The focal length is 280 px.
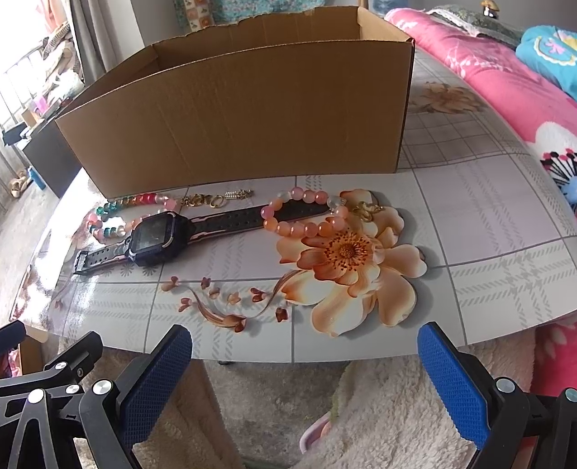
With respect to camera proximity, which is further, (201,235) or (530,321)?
(201,235)

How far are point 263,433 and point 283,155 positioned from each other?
54.4 cm

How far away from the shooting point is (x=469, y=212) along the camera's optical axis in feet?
0.553

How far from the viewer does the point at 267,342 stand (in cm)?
14.4

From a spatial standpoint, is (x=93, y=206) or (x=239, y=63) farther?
(x=93, y=206)

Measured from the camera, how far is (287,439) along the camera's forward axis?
17.98 inches

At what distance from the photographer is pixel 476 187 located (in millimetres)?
179

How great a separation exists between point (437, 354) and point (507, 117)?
1.052ft

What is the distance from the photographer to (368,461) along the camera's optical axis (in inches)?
5.31

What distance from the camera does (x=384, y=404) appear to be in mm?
155

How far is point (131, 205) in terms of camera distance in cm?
23.9

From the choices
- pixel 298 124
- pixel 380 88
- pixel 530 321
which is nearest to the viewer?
pixel 530 321

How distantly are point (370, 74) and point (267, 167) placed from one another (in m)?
0.106

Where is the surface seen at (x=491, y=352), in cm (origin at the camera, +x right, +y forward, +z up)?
(11.9, 12.1, -6.8)

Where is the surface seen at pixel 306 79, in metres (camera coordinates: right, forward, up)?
(0.010, 0.152, 0.095)

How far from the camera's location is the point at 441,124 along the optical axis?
0.765 ft

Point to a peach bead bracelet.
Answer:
[303,213]

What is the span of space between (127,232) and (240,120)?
0.137 meters
